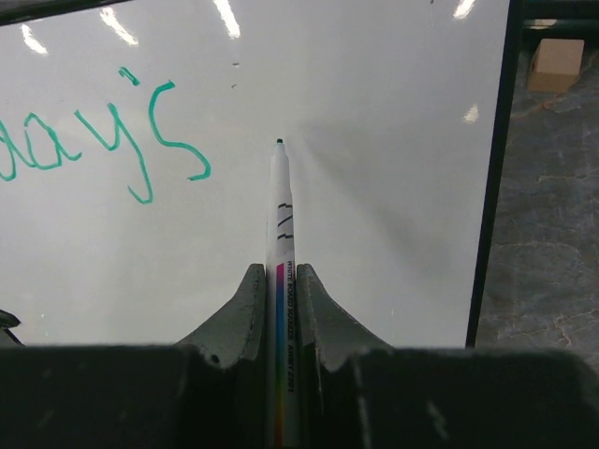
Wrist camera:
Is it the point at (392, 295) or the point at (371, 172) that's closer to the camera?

the point at (371, 172)

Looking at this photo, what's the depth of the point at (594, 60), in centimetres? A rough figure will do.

34 centimetres

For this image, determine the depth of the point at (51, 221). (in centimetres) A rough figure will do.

27 centimetres

